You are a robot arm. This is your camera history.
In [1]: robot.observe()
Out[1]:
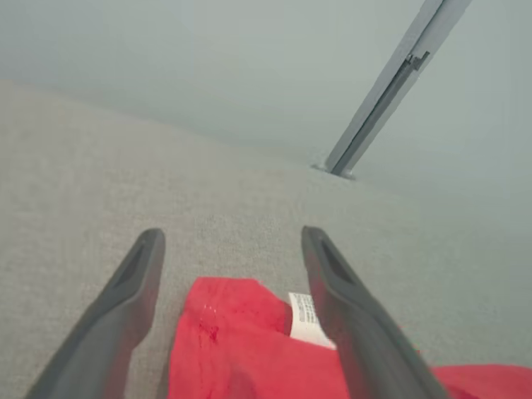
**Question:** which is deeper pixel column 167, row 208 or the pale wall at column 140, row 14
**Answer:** pale wall at column 140, row 14

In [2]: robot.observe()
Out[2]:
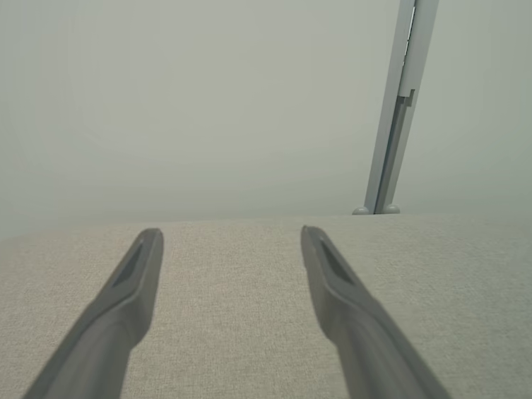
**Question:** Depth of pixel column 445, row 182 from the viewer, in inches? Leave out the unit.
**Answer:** 32.7

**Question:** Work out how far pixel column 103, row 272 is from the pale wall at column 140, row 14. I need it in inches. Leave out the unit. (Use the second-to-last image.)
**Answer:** 18.3

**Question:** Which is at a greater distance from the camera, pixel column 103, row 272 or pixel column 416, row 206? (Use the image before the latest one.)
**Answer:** pixel column 416, row 206

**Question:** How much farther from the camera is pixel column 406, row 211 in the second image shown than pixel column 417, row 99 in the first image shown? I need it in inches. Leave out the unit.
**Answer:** 6.4

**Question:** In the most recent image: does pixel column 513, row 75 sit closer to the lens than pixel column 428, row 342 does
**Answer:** No

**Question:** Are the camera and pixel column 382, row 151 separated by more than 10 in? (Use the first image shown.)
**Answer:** Yes

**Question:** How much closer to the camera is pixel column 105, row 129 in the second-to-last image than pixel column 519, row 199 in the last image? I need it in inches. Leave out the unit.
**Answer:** 22.4

